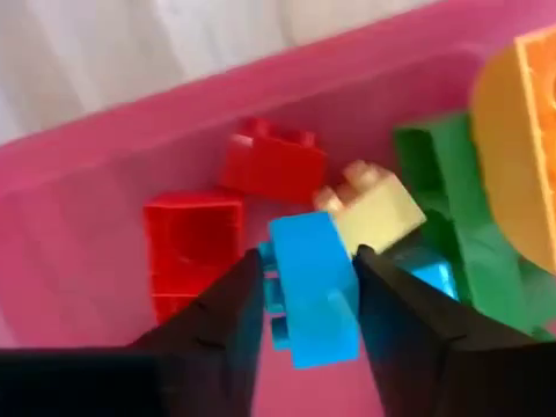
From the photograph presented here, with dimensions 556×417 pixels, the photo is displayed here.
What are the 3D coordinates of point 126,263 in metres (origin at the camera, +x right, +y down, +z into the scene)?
(-0.069, 0.025, 0.172)

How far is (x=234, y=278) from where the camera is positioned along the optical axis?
0.280ft

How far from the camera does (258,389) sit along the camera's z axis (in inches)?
7.24

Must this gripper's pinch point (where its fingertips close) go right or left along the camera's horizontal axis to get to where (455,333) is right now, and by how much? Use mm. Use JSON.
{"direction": "right", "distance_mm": 18}

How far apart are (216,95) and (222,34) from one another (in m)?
0.024

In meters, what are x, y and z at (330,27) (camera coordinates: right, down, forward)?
(0.021, -0.072, 0.148)

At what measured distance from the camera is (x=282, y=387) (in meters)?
0.184

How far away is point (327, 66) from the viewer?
0.495ft

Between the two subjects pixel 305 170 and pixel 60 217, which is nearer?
pixel 305 170

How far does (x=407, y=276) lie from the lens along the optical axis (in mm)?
85

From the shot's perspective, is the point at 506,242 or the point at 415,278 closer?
the point at 415,278

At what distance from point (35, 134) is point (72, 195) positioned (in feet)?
0.098

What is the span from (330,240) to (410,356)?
0.042 meters

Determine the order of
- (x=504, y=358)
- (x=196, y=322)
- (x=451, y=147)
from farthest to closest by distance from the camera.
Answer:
(x=451, y=147), (x=196, y=322), (x=504, y=358)

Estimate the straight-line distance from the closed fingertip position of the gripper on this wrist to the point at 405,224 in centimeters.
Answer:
4.6

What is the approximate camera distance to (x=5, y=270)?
17.4cm

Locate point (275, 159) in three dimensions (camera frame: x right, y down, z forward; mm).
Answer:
(-1, -15, 117)

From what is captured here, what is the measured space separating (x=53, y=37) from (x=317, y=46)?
10.7 centimetres

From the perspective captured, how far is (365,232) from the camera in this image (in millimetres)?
135

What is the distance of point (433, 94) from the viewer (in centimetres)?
15.3

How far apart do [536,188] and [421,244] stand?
0.054 meters

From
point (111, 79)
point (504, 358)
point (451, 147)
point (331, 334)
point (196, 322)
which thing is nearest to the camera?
point (504, 358)

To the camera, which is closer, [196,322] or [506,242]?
[196,322]

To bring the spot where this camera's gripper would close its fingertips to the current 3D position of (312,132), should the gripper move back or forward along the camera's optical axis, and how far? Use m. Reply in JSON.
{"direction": "forward", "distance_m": 0.048}

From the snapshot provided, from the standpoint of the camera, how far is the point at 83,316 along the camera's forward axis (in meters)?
0.179

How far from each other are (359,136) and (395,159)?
0.061ft

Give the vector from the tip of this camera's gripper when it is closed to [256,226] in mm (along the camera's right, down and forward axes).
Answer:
(-20, -10, 54)
